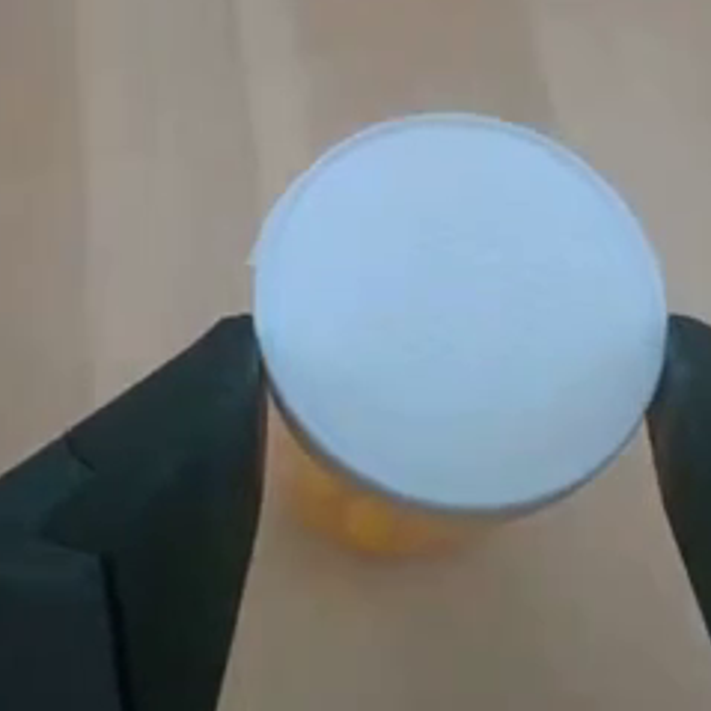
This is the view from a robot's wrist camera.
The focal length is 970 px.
**Question:** The upright orange bottle is how far from the camera? Reply in plain English.
**Answer:** Maybe 10.4 centimeters.

**Question:** The upright orange bottle width? Reply in plain English.
**Answer:** About 4.5 centimeters.

